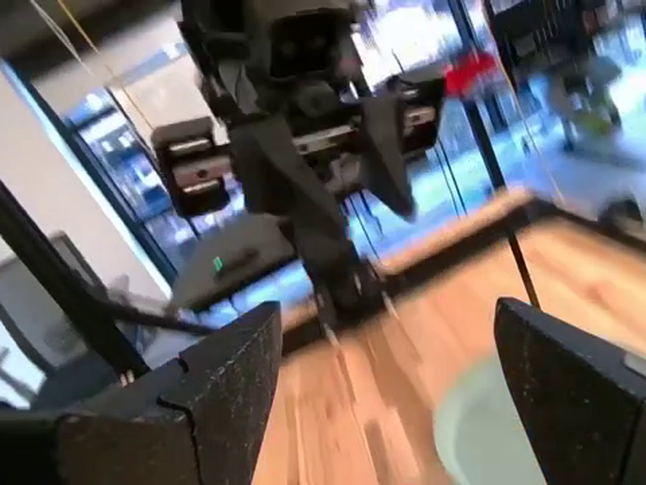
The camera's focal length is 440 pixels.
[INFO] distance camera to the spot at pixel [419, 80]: 0.274 m.
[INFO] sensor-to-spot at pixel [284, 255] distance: 1.026 m.
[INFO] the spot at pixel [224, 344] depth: 0.080 m.
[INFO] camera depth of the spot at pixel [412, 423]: 0.487 m.
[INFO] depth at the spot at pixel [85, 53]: 3.177 m.
